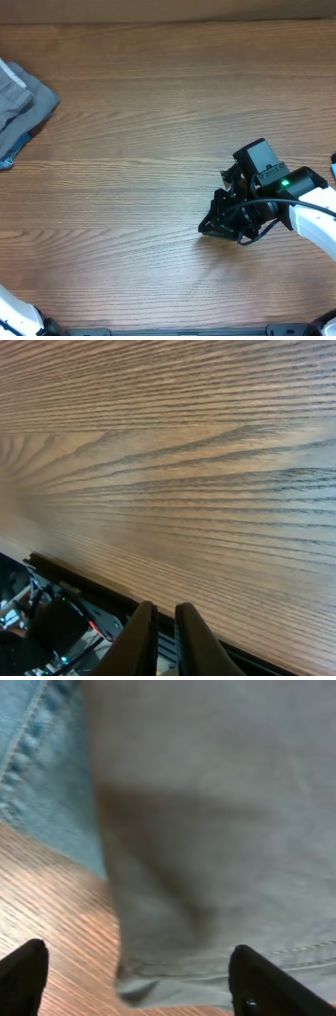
lateral delta fingertips to the grey shorts located at (261, 820)
In millimeters, please. No need to be exact.
75 right
In image terms, is the denim located at (19, 765) left of the end effector? Answer yes or no.
yes
Estimate depth: the denim located at (19, 765). In millimeters, please. No need to be exact. Digits only.
159
Which vertical adjustment, up or down in the camera picture, aims the jaws straight at the denim located at (19, 765)?
up
